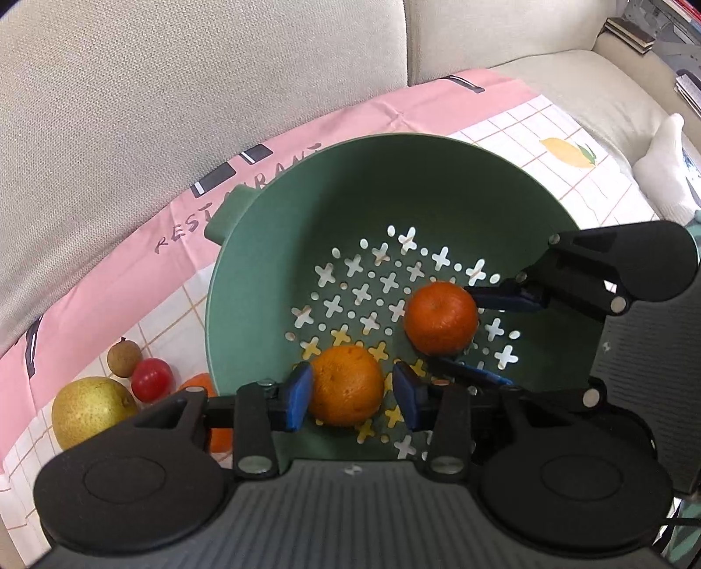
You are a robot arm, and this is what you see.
ok so the yellow pear at (90, 409) and the small red fruit at (151, 379), which one is further away from the camera in this shot
Answer: The small red fruit sits farther back.
ok so the green colander at (351, 184) and the paler orange at (346, 385), which one is further away from the camera in this shot
Answer: The green colander sits farther back.
ok so the spot at (599, 171) and the brown longan at (124, 359), which one is further away from the camera in this shot
Answer: The spot at (599, 171) sits farther back.
ok so the spot at (476, 243) and the darker mandarin at (440, 317), which one is further away from the camera in this shot
Answer: The spot at (476, 243) sits farther back.
